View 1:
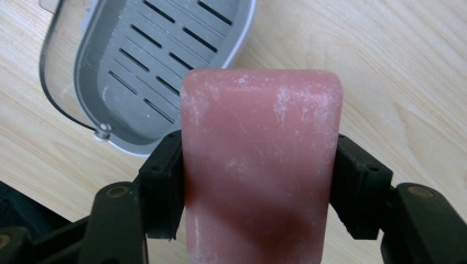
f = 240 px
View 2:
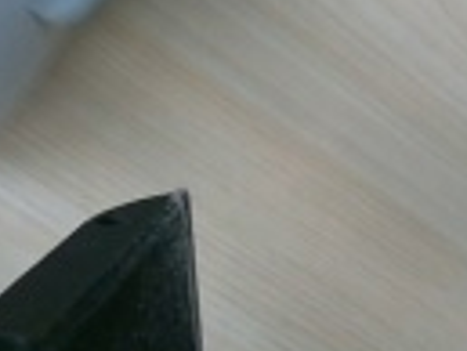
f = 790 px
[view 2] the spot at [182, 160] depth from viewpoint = 8 inches.
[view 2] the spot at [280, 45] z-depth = 8 inches.
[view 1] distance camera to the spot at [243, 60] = 7 inches.
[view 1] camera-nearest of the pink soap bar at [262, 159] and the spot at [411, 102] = The pink soap bar at [262, 159].
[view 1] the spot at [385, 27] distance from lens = 6 inches.
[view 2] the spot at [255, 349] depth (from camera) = 8 inches.
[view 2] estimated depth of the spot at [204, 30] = 8 inches.
